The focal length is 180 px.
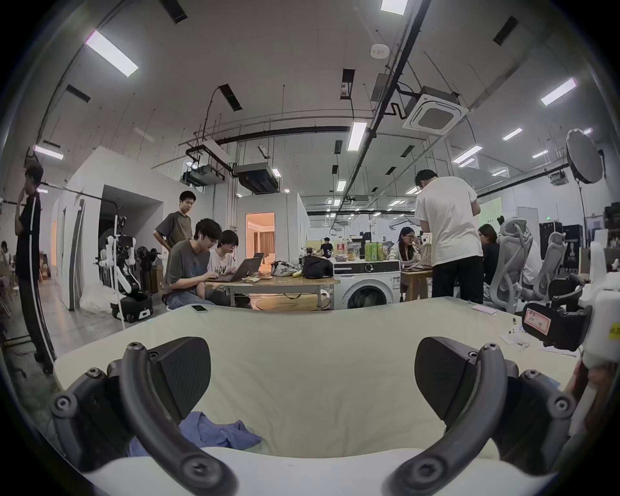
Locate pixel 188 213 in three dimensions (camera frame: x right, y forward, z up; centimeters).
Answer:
(-379.2, 487.4, 110.1)

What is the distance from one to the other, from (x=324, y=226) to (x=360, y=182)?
9.467 ft

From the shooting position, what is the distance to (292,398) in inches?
14.41

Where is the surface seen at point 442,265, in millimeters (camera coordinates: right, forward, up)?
(997, 1156, -129)

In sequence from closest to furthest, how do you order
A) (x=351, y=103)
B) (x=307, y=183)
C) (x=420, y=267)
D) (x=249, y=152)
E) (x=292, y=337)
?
1. (x=292, y=337)
2. (x=420, y=267)
3. (x=351, y=103)
4. (x=249, y=152)
5. (x=307, y=183)

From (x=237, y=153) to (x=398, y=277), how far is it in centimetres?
637.5

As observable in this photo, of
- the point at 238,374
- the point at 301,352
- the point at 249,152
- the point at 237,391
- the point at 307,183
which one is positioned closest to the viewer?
the point at 237,391

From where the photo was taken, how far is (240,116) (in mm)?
4548

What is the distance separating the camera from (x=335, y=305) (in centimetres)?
146.0

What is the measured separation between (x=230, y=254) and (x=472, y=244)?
2.345 m

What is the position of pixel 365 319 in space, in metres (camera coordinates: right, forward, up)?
(0.300, 0.928, -0.387)

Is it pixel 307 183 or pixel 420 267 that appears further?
pixel 307 183

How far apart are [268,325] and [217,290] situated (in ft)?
2.910

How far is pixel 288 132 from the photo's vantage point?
3.704 meters

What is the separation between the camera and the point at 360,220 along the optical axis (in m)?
8.469

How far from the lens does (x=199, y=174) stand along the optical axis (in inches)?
184.74

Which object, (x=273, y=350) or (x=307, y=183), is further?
(x=307, y=183)

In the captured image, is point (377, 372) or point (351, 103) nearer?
point (377, 372)

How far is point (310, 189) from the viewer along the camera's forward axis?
8612mm

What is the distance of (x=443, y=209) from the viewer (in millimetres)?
1105

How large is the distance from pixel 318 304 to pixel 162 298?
1.393 metres

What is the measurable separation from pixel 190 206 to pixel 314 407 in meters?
2.175

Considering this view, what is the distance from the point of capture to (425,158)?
582.7 centimetres
